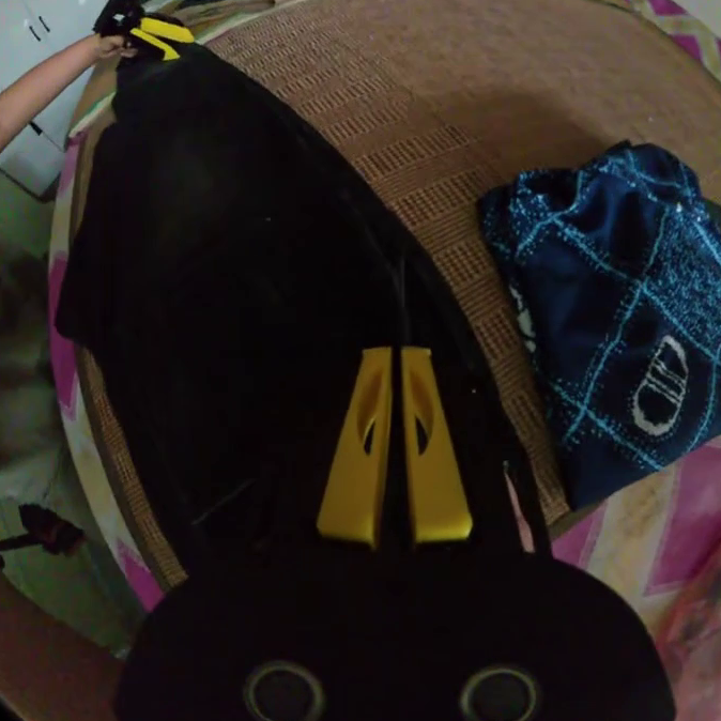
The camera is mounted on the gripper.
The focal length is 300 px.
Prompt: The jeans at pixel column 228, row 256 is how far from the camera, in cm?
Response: 25.4 cm

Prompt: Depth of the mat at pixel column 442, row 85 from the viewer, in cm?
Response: 28.7 cm

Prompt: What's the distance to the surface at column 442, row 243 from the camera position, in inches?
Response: 9.9 in

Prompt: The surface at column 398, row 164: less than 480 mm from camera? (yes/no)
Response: yes

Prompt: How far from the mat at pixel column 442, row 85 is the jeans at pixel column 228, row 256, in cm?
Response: 33.8 cm

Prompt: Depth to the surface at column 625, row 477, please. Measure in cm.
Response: 17.1 cm

